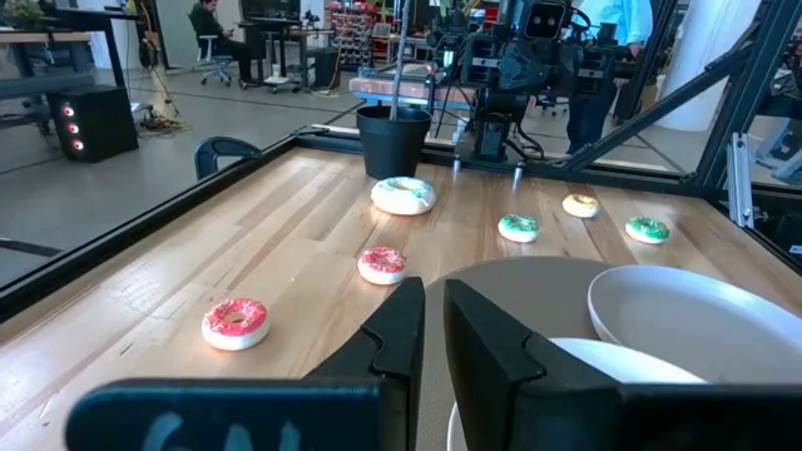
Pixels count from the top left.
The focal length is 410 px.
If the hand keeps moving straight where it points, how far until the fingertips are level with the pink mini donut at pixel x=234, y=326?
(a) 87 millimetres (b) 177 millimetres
(b)

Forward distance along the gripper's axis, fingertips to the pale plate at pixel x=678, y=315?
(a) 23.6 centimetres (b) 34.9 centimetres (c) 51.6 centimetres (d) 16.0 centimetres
(a)

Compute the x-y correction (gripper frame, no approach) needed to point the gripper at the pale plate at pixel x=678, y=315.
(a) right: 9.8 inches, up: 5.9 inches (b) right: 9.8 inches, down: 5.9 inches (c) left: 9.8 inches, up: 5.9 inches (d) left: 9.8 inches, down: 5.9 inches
(b)

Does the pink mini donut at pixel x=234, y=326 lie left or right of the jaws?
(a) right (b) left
(b)

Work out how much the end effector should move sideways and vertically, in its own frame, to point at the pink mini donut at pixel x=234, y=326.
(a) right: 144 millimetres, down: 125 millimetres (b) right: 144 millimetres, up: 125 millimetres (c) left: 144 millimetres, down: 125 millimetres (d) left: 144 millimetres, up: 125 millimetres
(c)

